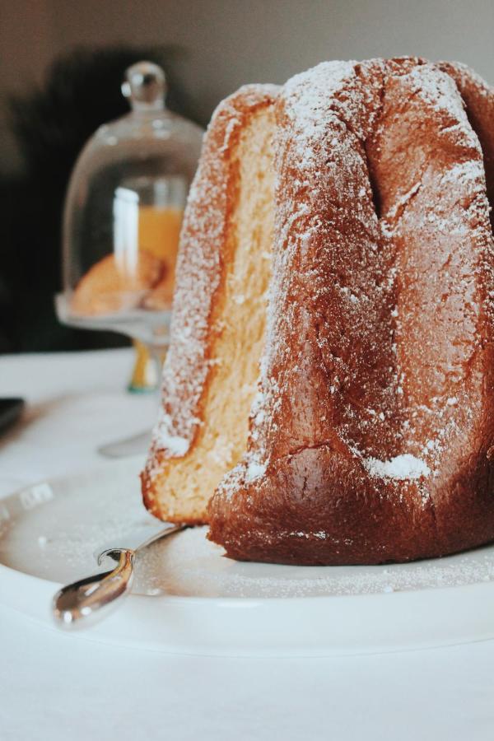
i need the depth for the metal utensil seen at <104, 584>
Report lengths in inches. ~22.9 inches.
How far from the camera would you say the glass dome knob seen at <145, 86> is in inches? ~47.3 inches.
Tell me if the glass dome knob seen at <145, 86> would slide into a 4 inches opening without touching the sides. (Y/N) Y.
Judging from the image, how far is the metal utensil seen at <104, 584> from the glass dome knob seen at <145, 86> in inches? ~28.4 inches.
